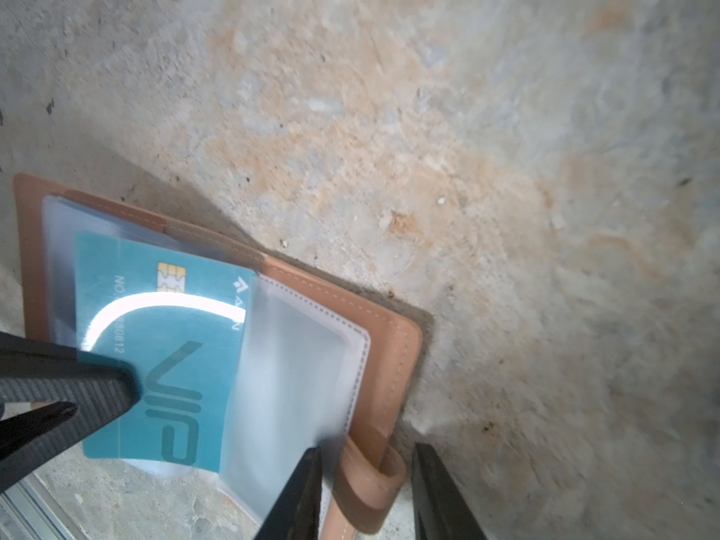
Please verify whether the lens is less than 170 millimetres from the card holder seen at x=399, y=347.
Yep
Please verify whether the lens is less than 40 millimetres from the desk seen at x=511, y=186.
Nope
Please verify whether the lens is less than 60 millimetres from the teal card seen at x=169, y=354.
Nope
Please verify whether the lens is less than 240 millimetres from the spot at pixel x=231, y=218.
Yep
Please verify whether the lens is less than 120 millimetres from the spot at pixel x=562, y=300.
Yep
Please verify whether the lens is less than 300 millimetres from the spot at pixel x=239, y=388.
Yep
